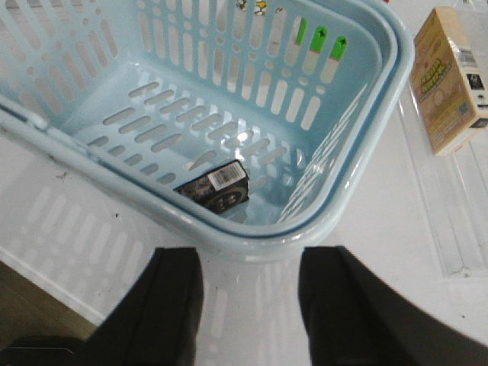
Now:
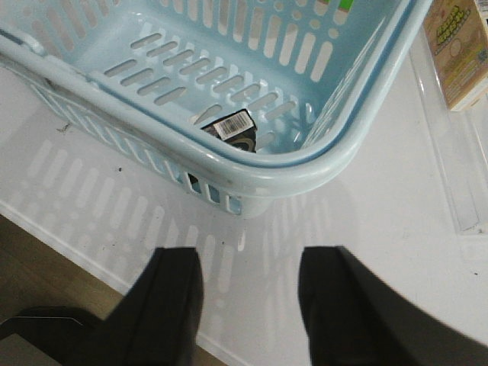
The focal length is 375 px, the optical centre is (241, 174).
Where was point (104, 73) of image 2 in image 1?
[103, 122]
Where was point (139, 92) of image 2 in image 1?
[136, 140]
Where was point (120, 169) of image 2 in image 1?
[116, 215]
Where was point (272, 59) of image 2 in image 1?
[264, 108]
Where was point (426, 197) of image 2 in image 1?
[413, 241]
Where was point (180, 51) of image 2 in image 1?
[176, 99]
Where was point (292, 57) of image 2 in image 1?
[283, 108]
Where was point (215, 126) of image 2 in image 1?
[209, 176]
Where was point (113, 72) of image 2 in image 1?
[111, 119]
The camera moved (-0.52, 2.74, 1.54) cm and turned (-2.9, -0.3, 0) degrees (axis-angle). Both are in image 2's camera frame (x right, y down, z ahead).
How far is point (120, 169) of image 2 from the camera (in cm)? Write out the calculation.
Match in image 1: (116, 215)
Lens distortion: small
With the camera's turn undone = (116, 215) rotated by (2.9, 0.3, 0) degrees = (119, 196)
Parallax in y = 196 - 169 = 27 px
Pixels from centre = 196 - 174 = 22 px
Depth = (focal length × move down - pixels from centre × move ahead) / parallax = (375 × 2.74 - 22 × 1.54) / 27 = (1027.5 - 33.88) / 27 = 993.62 / 27 = 36.8 cm
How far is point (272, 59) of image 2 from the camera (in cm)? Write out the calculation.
Match in image 1: (264, 108)
Lens distortion: small
With the camera's turn undone = (264, 108) rotated by (2.9, 0.3, 0) degrees = (266, 88)
Parallax in y = 88 - 59 = 29 px
Pixels from centre = 88 - 174 = -86 px
Depth = (focal length × move down - pixels from centre × move ahead) / parallax = (375 × 2.74 - (-86) × 1.54) / 29 = (1027.5 - (-132.44)) / 29 = 1159.94 / 29 = 40.0 cm
